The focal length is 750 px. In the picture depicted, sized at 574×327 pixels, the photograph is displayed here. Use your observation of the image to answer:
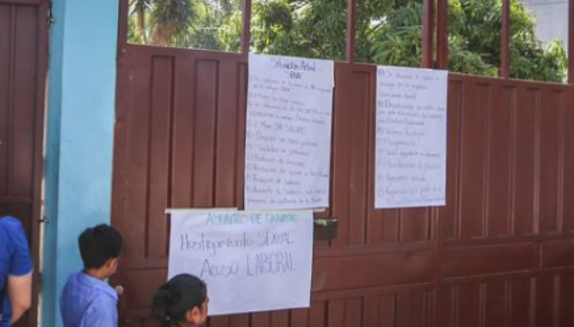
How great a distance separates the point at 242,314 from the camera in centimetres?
421

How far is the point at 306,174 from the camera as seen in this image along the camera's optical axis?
4478 mm

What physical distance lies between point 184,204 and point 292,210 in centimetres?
67

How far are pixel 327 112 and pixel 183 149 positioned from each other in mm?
962

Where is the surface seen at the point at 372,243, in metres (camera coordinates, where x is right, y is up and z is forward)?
(0.53, -0.51, 4.73)

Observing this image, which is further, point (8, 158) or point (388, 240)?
point (388, 240)

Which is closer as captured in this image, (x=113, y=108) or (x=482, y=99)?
(x=113, y=108)

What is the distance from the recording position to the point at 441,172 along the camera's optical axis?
506 cm

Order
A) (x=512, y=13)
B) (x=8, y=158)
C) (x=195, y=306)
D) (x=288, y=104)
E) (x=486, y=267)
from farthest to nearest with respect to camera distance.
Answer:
(x=512, y=13) → (x=486, y=267) → (x=288, y=104) → (x=8, y=158) → (x=195, y=306)

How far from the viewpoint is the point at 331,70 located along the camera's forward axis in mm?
4607

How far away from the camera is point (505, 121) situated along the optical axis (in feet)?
17.9

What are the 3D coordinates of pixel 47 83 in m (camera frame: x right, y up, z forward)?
(-1.20, 0.40, 3.77)

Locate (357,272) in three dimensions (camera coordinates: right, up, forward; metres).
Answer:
(0.44, -0.68, 4.65)

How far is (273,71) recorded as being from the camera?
441cm

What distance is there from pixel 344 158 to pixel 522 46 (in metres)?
15.5

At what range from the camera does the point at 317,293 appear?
4.48m

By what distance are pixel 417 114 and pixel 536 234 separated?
145 centimetres

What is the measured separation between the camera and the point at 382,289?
4767 mm

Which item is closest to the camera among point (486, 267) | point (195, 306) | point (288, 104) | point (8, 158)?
point (195, 306)

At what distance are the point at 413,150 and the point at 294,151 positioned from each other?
0.91 m

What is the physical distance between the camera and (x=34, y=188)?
12.1ft

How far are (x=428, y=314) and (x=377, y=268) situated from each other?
1.81 ft

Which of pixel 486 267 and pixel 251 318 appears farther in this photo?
pixel 486 267
